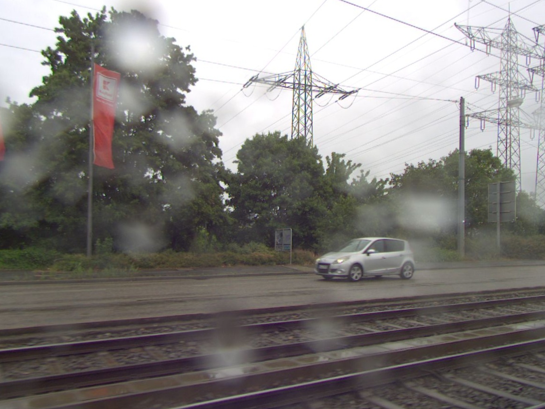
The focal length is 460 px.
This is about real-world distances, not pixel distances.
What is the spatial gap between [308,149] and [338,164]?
4.59 metres

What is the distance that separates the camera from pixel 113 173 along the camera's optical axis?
27988mm

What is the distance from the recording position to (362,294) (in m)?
12.1

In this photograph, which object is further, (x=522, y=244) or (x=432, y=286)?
(x=522, y=244)

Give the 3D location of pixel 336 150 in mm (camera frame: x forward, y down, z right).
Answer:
(37690, -4110, 5085)

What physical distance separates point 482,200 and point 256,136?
2376 cm

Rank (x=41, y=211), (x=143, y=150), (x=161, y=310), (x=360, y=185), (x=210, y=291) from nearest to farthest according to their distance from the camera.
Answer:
(x=161, y=310) < (x=210, y=291) < (x=41, y=211) < (x=143, y=150) < (x=360, y=185)

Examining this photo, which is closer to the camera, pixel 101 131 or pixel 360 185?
pixel 101 131

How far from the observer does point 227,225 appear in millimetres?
32461

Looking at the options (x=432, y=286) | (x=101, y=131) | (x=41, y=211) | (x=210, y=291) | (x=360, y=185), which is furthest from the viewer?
(x=360, y=185)

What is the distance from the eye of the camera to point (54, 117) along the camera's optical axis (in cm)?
2466

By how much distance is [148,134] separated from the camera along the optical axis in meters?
25.2

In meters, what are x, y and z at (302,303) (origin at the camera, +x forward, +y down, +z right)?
(9.53, 1.97, 0.60)

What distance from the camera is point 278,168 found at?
30606 mm

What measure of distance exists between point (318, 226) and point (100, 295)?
61.5 feet

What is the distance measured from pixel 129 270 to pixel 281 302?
9125mm

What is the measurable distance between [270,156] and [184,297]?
20936 mm

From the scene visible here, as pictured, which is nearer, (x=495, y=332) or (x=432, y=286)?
(x=495, y=332)

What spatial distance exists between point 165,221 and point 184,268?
7.69 metres

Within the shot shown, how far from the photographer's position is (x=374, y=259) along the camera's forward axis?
17.9 m

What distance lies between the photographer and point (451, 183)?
4358 centimetres

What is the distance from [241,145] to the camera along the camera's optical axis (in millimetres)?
32139

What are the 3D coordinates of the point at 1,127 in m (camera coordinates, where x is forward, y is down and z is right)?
(23.67, -3.83, -14.08)
